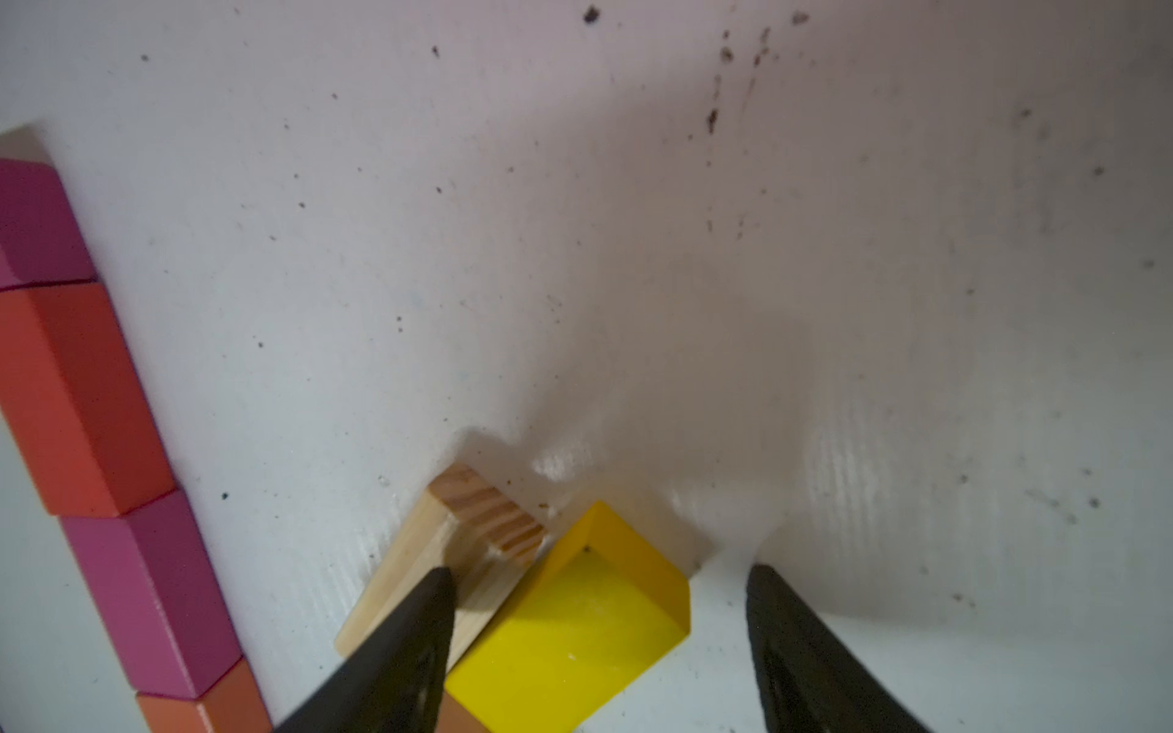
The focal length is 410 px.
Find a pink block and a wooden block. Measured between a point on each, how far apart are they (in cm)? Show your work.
Pink block: pixel (140, 553), depth ≈ 11.7 cm
Wooden block: pixel (592, 617), depth ≈ 9.4 cm
Gap across the image ≈ 12.9 cm
Depth gap = 11.7 − 9.4 = 2.3 cm
Distance = √(gap across the image² + depth gap²) = √(12.9² + 2.3²) = 13.1 cm
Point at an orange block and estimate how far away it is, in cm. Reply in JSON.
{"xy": [230, 708], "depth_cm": 13.6}
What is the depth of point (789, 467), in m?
0.093
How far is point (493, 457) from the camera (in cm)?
10.5
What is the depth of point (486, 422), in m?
0.103
